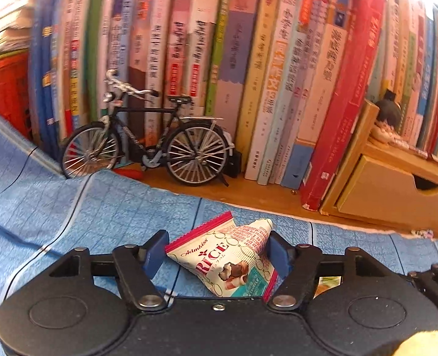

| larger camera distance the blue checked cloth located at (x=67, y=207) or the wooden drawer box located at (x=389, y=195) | wooden drawer box |
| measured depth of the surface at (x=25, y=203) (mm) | 153 |
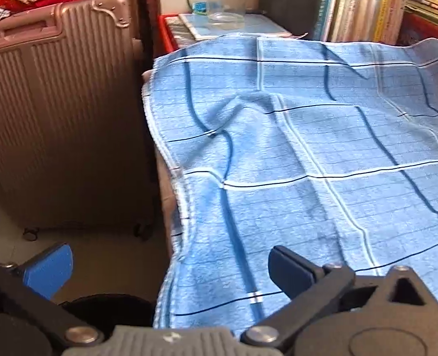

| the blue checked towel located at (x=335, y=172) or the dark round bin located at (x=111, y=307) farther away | dark round bin |
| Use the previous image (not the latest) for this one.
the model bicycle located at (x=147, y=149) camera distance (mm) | 225 |
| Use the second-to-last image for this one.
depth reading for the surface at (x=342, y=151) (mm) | 196 |
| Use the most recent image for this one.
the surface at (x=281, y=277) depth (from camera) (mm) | 120 |
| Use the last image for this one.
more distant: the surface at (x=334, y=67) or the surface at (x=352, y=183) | surface at (x=334, y=67) |
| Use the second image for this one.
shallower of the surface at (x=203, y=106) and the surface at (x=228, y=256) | surface at (x=228, y=256) |
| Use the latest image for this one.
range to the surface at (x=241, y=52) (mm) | 378 |
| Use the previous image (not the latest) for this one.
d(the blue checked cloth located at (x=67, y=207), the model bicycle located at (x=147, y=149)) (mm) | 99 |
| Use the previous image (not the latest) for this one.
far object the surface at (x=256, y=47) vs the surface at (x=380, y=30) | surface at (x=256, y=47) |
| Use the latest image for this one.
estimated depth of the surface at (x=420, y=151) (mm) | 338 |
